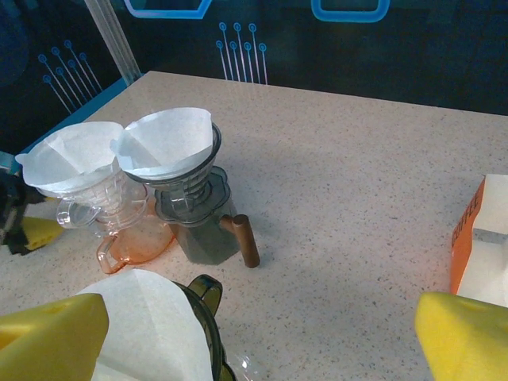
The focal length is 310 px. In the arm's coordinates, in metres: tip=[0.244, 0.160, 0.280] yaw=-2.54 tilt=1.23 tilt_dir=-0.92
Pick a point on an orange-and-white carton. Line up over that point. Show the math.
Orange-and-white carton: pixel (484, 238)
Going straight down, the gripper lands: below the image
Offset right in the image ≈ 0.248 m
Offset up in the image ≈ 0.188 m
Image right, in the arm's axes = (cos(yaw), sin(yaw)) = (cos(-2.54), sin(-2.54)) = (-0.824, -0.566)
Image up, in the arm's axes = (-sin(yaw), cos(yaw)) = (0.566, -0.824)
Move = offset right × image right + offset up × image up = 0.248 × (-0.824, -0.566) + 0.188 × (0.566, -0.824) = (-0.098, -0.295) m
Target = tip + move = (0.244, 0.160) + (-0.098, -0.295) = (0.146, -0.135) m
Distance to move = √((-0.098)² + (-0.295)²) = 0.311 m
Lined up before the move (within 0.02 m)? 0.311 ≥ 0.02, so no
